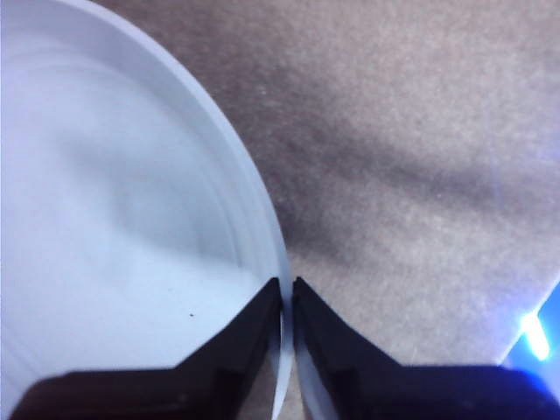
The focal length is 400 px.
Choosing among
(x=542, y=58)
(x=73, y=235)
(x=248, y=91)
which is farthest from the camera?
(x=73, y=235)

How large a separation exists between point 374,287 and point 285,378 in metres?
0.05

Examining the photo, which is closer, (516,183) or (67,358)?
(516,183)

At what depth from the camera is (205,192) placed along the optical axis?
0.15m

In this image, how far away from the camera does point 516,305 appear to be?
0.458ft

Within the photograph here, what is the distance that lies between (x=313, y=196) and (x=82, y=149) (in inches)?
3.61

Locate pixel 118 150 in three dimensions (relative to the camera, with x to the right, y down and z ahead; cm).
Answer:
(-6.4, -2.3, 15.2)

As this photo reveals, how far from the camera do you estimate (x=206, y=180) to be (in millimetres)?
144

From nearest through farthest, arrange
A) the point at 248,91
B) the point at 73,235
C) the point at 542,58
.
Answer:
the point at 542,58 → the point at 248,91 → the point at 73,235

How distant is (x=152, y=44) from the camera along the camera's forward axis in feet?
0.42

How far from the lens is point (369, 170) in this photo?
137 millimetres

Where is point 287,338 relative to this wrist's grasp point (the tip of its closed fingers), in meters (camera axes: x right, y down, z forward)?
(-0.001, 0.010, 0.001)

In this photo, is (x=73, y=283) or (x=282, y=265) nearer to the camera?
(x=282, y=265)

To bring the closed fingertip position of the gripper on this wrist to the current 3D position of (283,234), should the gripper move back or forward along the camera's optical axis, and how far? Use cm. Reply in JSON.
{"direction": "forward", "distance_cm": 2.9}

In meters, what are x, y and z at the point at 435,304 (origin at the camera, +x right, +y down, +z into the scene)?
(0.055, 0.035, 0.147)

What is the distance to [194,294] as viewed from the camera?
15.9cm

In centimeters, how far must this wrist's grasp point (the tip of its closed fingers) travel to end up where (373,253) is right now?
4.1

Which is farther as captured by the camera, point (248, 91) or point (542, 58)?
point (248, 91)

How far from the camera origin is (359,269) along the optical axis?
150 mm

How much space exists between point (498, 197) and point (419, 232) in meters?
0.03

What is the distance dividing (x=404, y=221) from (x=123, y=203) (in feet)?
0.35

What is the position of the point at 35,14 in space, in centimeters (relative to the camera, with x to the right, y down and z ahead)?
(-8.4, -6.6, 13.3)

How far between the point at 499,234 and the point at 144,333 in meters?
0.14

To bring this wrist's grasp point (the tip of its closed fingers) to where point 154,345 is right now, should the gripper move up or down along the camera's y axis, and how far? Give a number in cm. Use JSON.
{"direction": "down", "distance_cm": 2.7}

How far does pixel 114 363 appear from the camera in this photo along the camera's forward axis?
172 millimetres

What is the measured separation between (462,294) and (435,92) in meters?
0.07

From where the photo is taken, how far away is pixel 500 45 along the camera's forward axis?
0.382 ft
